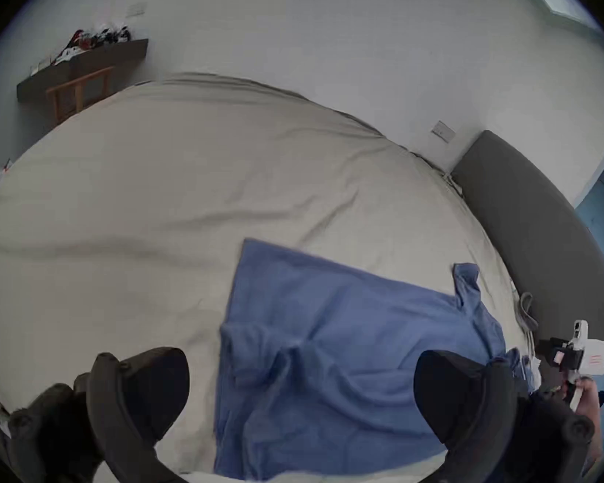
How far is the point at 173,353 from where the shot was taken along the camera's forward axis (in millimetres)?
67

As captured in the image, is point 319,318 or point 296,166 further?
point 296,166

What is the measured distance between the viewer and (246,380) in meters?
0.173

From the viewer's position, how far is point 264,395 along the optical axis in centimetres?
16.7

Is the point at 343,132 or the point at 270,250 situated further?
the point at 343,132

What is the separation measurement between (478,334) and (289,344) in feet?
1.477

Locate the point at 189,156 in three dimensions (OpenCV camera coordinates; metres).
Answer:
(-0.219, -0.168, 0.350)

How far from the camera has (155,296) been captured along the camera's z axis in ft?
0.606

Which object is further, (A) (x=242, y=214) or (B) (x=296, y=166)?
(B) (x=296, y=166)

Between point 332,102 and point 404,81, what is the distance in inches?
18.13

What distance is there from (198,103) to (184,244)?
59.5 centimetres

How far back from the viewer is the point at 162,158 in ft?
1.057

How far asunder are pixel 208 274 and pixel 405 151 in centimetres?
127.8

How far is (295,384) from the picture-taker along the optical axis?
18.2 centimetres

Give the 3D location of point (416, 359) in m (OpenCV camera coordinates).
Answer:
(0.170, 0.173, 0.247)

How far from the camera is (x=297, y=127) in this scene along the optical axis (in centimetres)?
64.2

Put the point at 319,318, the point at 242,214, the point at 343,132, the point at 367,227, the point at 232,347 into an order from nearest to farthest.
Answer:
the point at 232,347, the point at 319,318, the point at 242,214, the point at 367,227, the point at 343,132

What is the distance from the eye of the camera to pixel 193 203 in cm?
28.3

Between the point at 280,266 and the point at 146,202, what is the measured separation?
223 mm

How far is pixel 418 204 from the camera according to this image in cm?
60.4

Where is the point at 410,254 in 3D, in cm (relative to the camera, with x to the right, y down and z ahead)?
(22.9, 2.7, 40.4)

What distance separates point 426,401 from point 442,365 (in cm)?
1.8

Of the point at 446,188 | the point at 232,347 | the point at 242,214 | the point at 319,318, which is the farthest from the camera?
the point at 446,188
